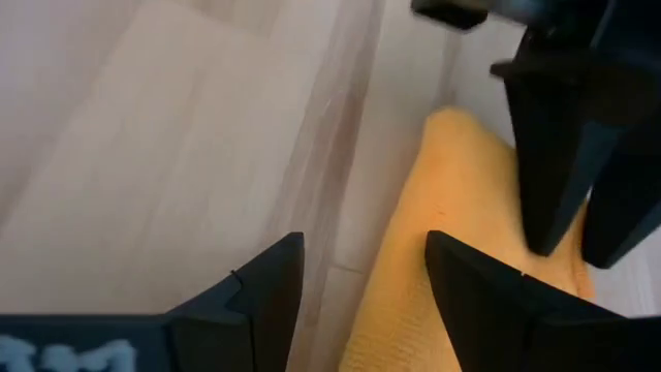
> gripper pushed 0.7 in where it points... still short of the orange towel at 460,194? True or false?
True
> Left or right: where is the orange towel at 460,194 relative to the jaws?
right
